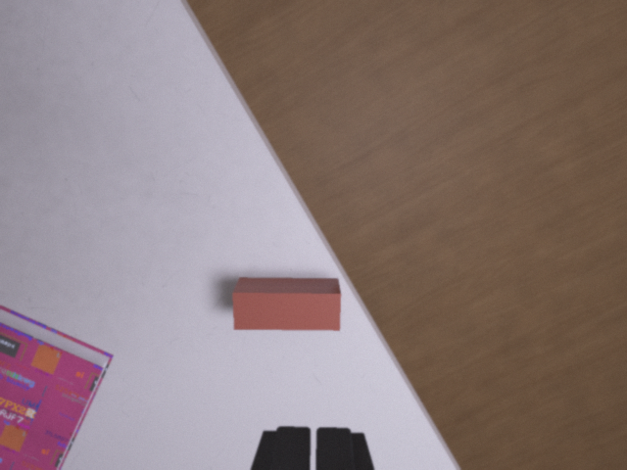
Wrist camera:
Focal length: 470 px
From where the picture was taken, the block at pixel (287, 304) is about 25.4 centimeters away.
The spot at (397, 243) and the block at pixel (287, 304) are 86.9 centimeters apart.
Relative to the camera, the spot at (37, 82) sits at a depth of 24.9 centimeters.
